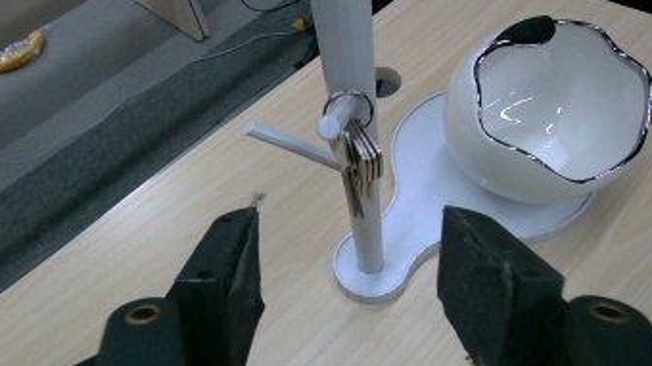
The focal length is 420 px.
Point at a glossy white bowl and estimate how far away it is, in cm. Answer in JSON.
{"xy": [547, 108], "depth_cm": 33.5}
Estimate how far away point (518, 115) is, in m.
0.342
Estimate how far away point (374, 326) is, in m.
0.309
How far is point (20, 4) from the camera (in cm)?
117.6
